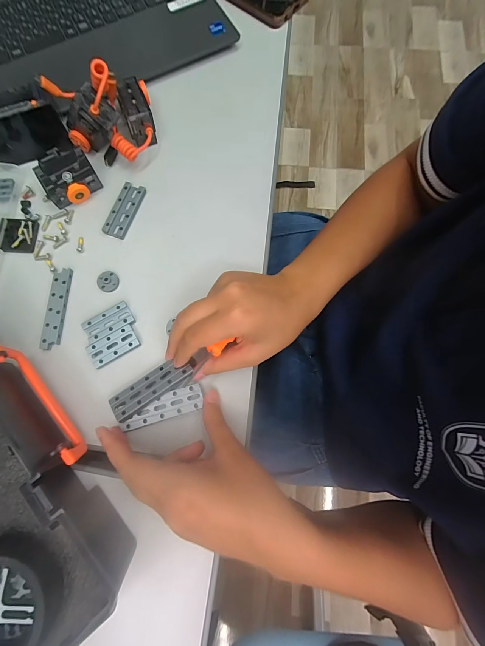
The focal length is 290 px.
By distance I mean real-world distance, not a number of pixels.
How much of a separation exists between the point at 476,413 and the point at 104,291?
32.7cm

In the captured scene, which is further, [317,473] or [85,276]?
[317,473]

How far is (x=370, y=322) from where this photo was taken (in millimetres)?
320

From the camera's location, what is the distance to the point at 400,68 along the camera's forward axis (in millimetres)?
1253

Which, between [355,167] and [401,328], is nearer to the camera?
[401,328]

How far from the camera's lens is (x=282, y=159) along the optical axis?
106.8 centimetres

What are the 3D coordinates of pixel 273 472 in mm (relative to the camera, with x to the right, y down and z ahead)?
(40, 215, 423)

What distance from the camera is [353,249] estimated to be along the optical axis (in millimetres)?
294

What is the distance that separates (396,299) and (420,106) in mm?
1309

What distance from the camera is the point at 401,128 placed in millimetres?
1142

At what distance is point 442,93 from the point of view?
1216 mm

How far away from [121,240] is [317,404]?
1.082ft

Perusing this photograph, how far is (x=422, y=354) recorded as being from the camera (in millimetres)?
268

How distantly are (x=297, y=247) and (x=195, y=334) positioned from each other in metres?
0.324

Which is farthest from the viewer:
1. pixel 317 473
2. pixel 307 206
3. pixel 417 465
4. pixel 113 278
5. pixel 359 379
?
pixel 307 206

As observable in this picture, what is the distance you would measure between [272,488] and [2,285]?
1.047 ft

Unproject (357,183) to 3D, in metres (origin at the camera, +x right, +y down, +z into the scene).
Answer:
(0.384, -0.482, 1.080)

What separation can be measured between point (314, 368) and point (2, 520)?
1.202 ft

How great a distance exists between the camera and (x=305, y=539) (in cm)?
19.8

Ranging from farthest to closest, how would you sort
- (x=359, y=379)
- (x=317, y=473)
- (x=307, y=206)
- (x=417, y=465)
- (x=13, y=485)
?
(x=307, y=206) > (x=317, y=473) > (x=359, y=379) > (x=417, y=465) > (x=13, y=485)

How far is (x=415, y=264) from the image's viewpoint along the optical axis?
0.894 ft

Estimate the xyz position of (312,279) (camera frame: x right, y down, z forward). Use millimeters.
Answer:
(60, -39, 274)
